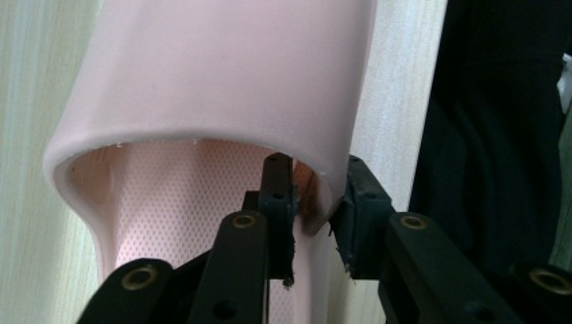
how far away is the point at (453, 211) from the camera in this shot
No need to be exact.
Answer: 7 inches.
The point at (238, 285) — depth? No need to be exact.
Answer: 2 inches.
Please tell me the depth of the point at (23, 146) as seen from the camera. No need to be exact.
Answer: 6 inches.
